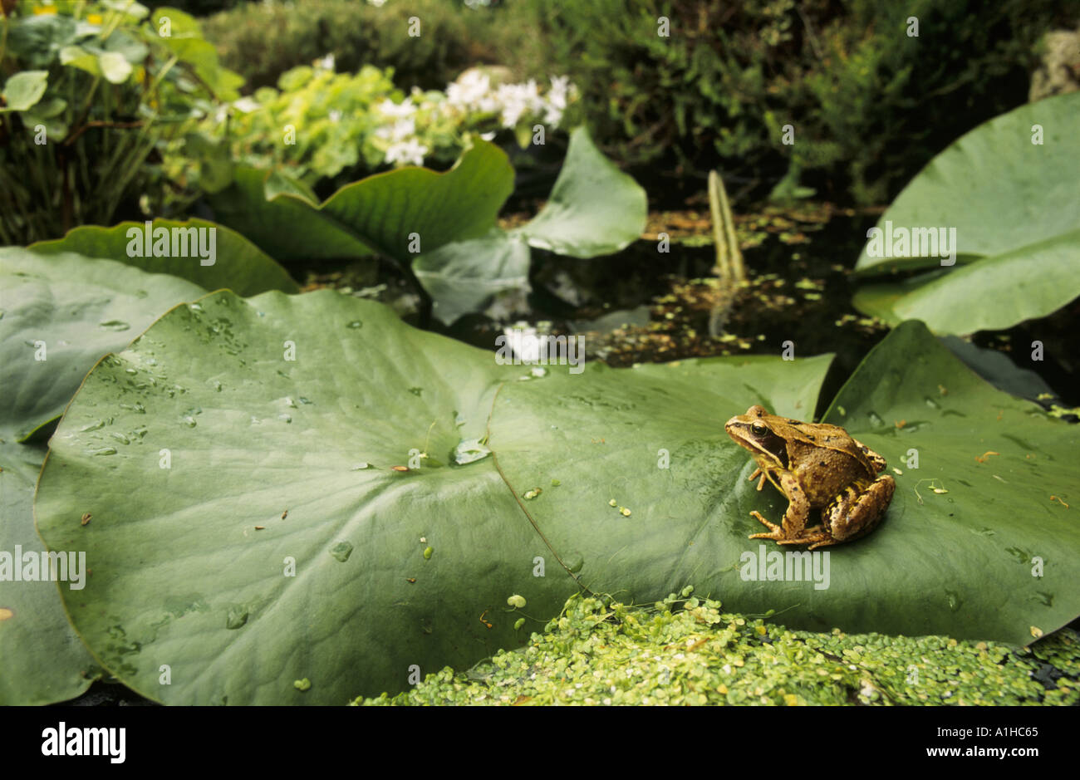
How long is the large green lily pad at (504, 503), in millimetres? Digits only. 360
Estimate depth: the frog at (814, 477). (in millimetres) Digits only. 304
camera to the large green lily pad at (504, 503) distance pls
(in millimetres) Digits only. 326
